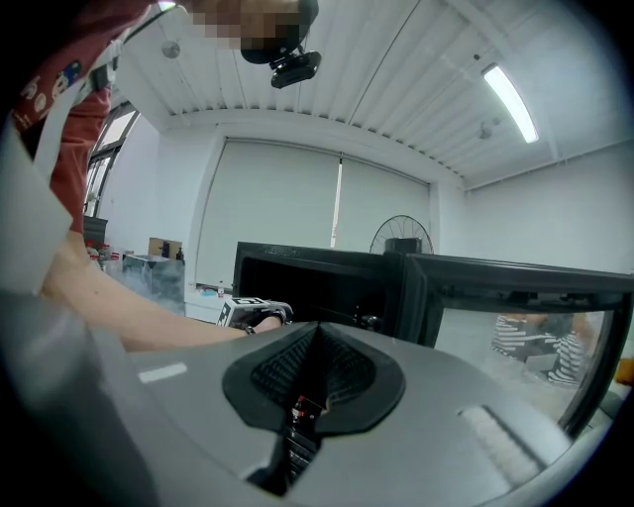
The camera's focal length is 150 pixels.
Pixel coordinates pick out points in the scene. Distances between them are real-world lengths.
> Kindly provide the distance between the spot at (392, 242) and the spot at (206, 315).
206cm
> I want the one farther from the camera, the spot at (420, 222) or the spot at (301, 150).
the spot at (420, 222)
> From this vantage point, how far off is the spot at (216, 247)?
165cm
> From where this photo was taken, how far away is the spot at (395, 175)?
207cm
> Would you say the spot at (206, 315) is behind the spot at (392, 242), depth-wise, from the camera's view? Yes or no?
yes
